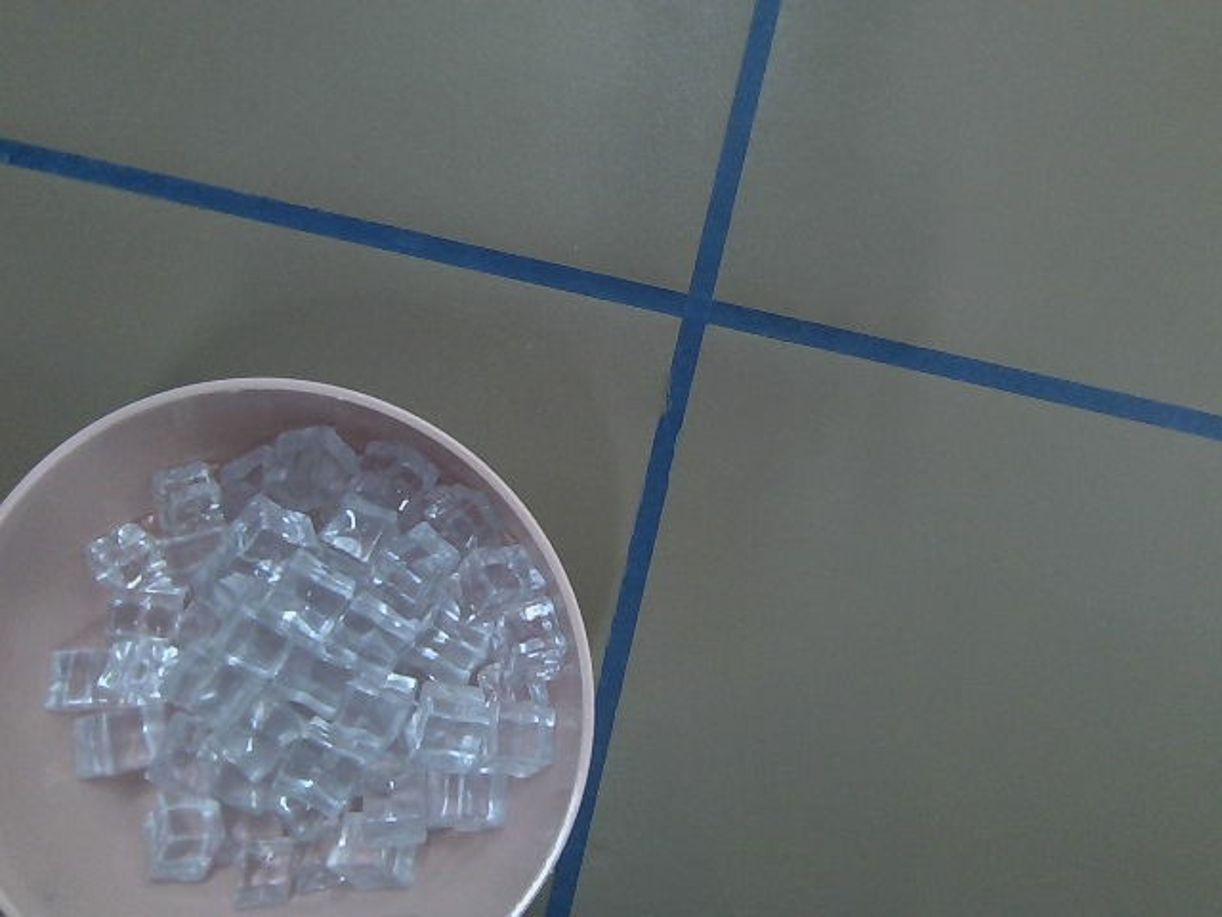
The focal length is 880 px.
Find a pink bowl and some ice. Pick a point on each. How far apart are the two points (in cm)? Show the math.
Pink bowl: pixel (69, 831), depth ≈ 30.1 cm
Ice: pixel (117, 740), depth ≈ 31.4 cm
Gap in the image plane ≈ 2.9 cm
Depth gap = 31.4 - 30.1 = 1.3 cm
Total distance = sqrt(gap in the image plane^2 + depth gap^2) = sqrt(2.9^2 + 1.3^2) = 3.2 cm
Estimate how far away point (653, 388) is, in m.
0.365
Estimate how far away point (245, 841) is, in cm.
32.1
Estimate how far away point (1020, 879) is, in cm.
36.9
